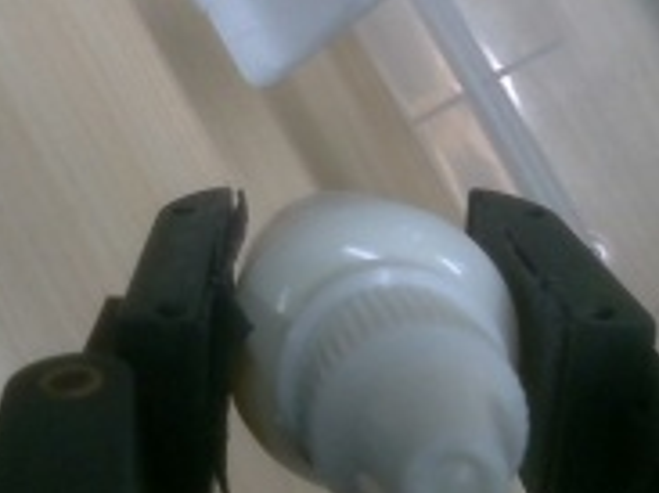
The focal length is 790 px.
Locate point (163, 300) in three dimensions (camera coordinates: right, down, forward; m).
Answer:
(-0.016, 0.005, 0.077)

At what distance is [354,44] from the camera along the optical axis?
24.7 centimetres

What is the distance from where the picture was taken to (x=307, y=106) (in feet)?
0.811

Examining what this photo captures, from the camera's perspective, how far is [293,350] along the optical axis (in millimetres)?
78

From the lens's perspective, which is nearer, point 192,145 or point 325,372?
point 325,372

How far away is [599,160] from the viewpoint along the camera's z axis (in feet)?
0.842

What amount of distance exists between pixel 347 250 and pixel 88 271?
17.8 centimetres

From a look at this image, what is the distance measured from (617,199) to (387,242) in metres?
0.193

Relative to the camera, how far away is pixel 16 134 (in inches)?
9.44

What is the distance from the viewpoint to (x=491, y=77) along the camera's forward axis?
25.2 cm

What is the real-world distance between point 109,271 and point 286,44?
0.102m

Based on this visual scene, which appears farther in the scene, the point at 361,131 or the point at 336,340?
the point at 361,131

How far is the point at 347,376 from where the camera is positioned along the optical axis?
0.071m

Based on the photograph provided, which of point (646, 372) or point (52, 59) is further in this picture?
point (52, 59)

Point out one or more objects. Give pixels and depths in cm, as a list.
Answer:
- white tube (379, 361): 7.0 cm

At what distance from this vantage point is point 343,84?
0.247 m

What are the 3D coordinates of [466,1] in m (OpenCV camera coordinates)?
(0.043, -0.078, 0.249)

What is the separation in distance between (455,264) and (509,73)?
18.2cm
